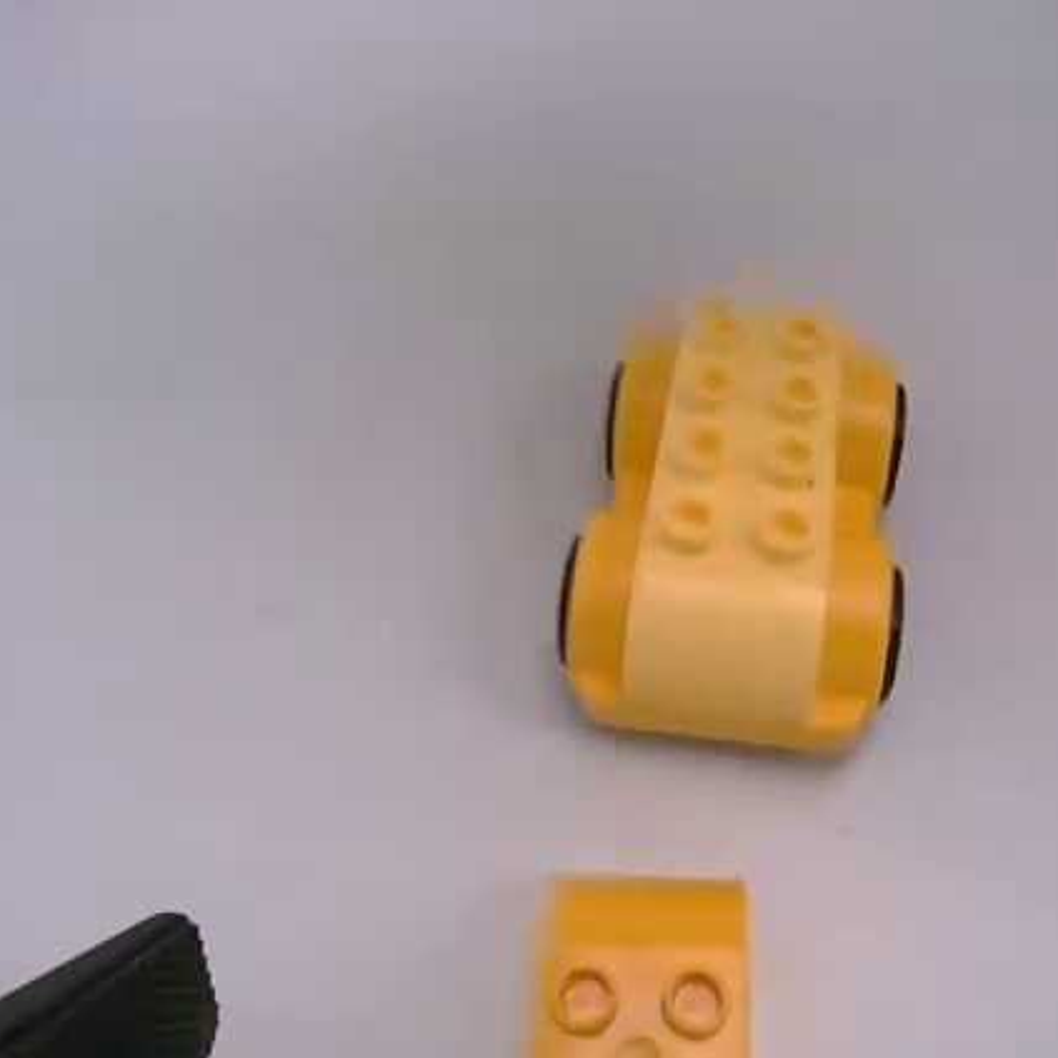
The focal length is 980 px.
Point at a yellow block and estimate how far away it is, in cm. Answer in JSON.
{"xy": [639, 1041], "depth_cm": 13.4}
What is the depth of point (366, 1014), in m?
0.16
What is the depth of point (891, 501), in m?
0.22
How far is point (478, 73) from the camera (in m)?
0.31
